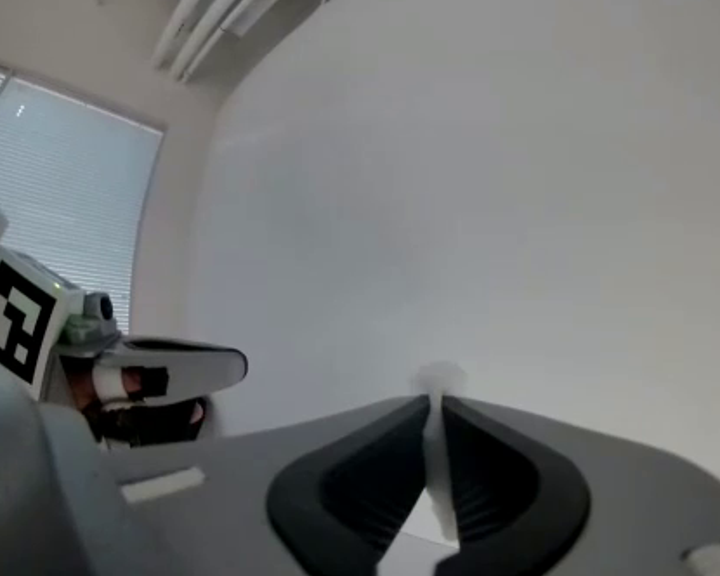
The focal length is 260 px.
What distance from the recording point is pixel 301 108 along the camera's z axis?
2.522ft

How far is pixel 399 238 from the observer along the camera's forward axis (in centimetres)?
46.3

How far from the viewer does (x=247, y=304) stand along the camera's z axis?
0.832m

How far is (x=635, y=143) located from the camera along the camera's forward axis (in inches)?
7.80

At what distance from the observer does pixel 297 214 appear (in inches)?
27.06

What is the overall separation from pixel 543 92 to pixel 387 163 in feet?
1.054

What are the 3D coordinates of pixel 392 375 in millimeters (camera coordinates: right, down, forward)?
(54, 156, 456)

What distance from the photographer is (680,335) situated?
163 millimetres

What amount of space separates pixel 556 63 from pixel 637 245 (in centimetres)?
35.1

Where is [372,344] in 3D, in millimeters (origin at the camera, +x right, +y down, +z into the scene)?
(20, 105, 491)

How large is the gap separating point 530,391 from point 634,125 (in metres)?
0.427

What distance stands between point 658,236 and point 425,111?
46.3 centimetres

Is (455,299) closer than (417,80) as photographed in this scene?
Yes

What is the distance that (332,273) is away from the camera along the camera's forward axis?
1.890 feet

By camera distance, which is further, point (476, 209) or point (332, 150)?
point (332, 150)

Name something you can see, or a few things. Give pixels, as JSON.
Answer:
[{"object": "wipe", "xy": [434, 386]}]

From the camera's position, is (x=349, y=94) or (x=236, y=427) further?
(x=236, y=427)

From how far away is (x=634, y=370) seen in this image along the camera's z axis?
0.671ft
